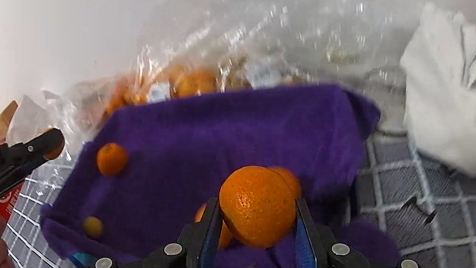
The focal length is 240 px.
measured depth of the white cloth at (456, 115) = 13.8 cm
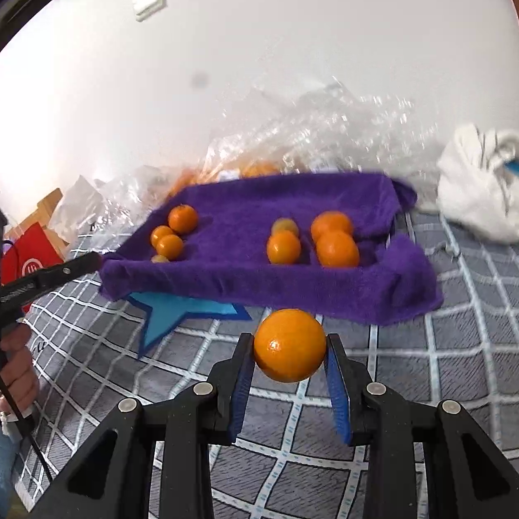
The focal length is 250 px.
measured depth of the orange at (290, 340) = 10.2 cm
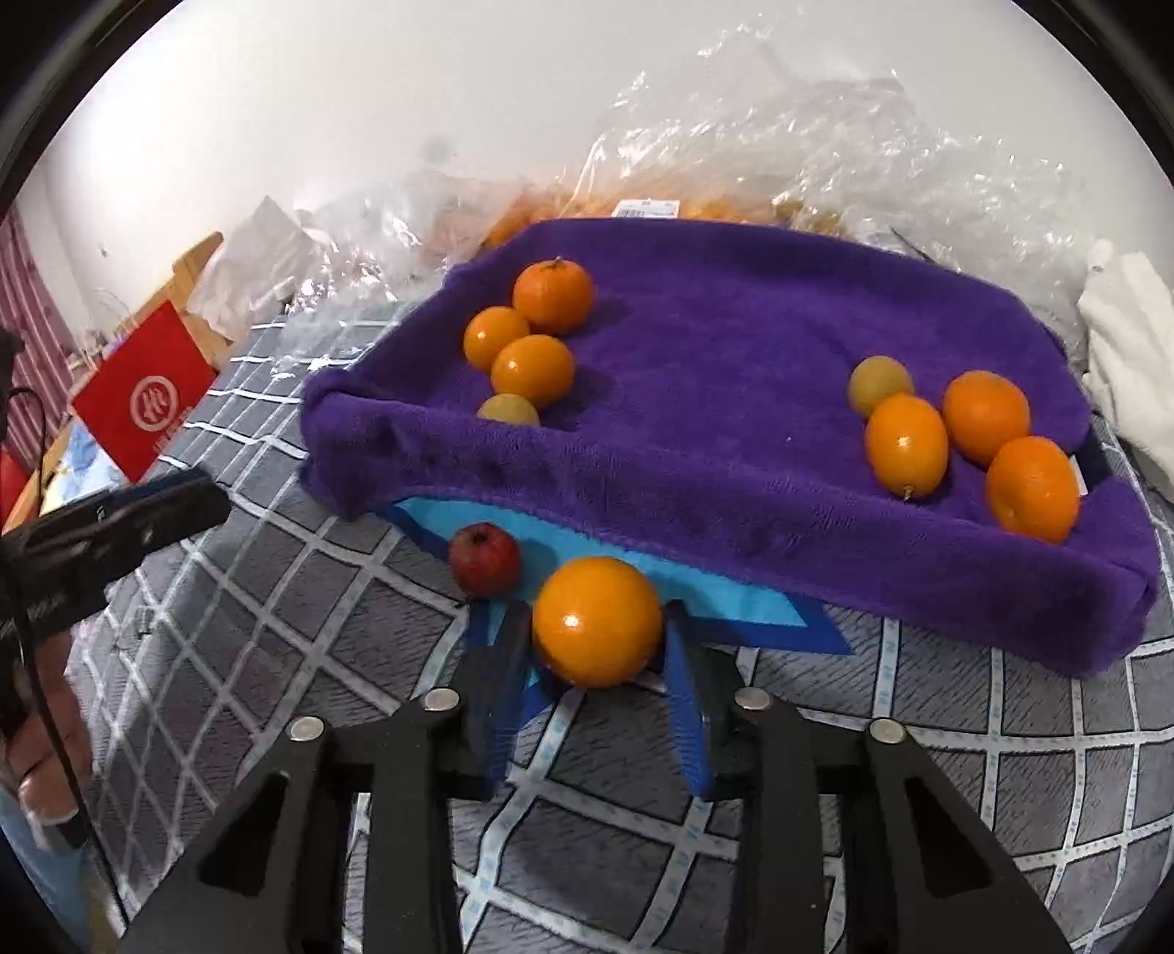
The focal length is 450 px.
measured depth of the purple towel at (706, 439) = 16.2 cm
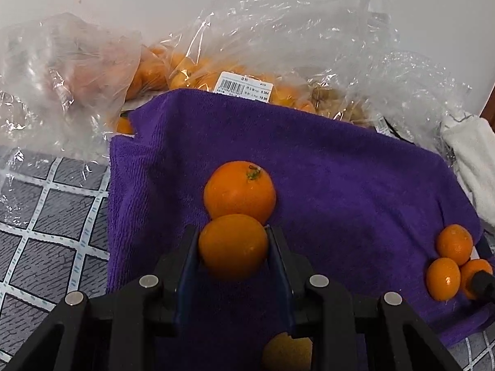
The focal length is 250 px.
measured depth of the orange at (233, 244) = 10.5 cm
